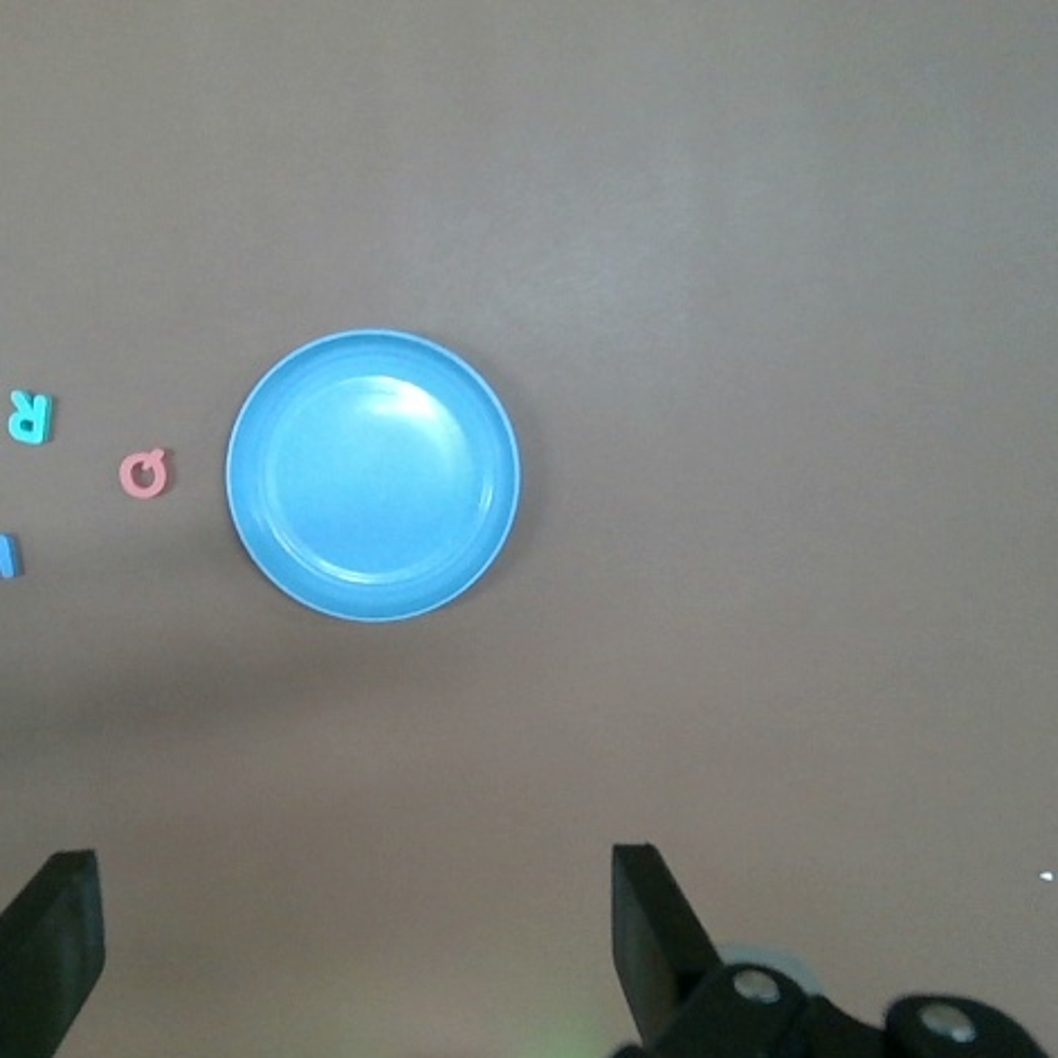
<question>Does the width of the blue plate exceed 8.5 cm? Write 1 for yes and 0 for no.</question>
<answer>1</answer>
